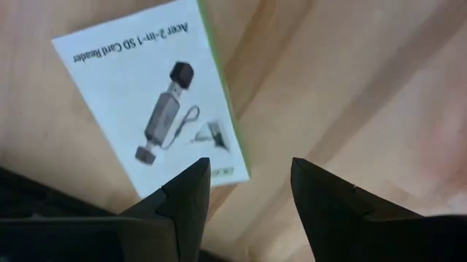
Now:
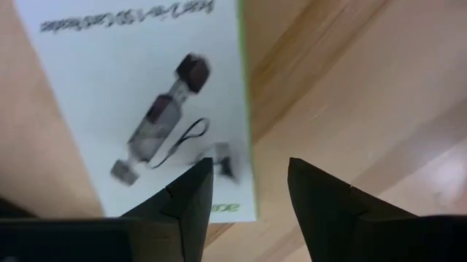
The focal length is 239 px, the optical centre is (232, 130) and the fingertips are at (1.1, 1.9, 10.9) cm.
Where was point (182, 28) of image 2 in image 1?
[169, 45]
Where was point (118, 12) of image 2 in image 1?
[123, 41]
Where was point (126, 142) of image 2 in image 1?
[143, 132]
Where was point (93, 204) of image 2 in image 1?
[126, 186]
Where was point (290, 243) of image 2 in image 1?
[282, 198]
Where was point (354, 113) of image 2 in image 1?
[312, 84]
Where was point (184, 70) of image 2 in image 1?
[176, 73]
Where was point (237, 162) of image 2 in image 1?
[226, 135]
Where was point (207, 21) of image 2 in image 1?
[185, 38]
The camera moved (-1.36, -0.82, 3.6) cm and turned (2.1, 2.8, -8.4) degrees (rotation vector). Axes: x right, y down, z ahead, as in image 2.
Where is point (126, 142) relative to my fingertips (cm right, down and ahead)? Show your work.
Same point in image 1: (143, 132)
Lens distortion: small
Corrected for the turn = (143, 132) rotated by (-2.1, -2.8, 8.4) degrees = (130, 127)
Disparity in y = 127 − 142 = -15 px
Pixels from centre = 127 − 130 = -3 px
Depth = (focal length × move down − pixels from centre × move ahead) / disparity = (239 × (-0.82) − (-3) × 3.6) / (-15) = (-195.98 − (-10.8)) / (-15) = -185.18 / (-15) = 12.3 cm
Right of the camera = (x − centre x) × depth / focal length = (126 − 232) × 12.3 / 239 = -5.5 cm
Down from the camera = (y − centre y) × depth / focal length = (142 − 130) × 12.3 / 239 = 0.6 cm
From the fingertips = (right, down, depth) − fingertips = (-5.5, 0.6, 12.3) − (1.1, 1.9, 10.9) = (-6.6, -1.3, 1.4) cm
Between the fingers? no
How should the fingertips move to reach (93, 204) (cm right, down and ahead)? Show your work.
Same point in image 1: (126, 186)
Lens distortion: small
Corrected for the turn = (126, 186) rotated by (-2.1, -2.8, 8.4) degrees = (103, 179)
Disparity in y = 179 − 204 = -25 px
Pixels from centre = 179 − 130 = 49 px
Depth = (focal length × move down − pixels from centre × move ahead) / disparity = (239 × (-0.82) − 49 × 3.6) / (-25) = (-195.98 − 176.4) / (-25) = -372.38 / (-25) = 14.9 cm
Right of the camera ≈ -8.8 cm
Down from the camera ≈ 4.7 cm
From the fingertips = (right, down, depth) − fingertips = (-8.8, 4.7, 14.9) − (1.1, 1.9, 10.9) = (-9.9, 2.8, 4.0) cm
Between the fingers? no
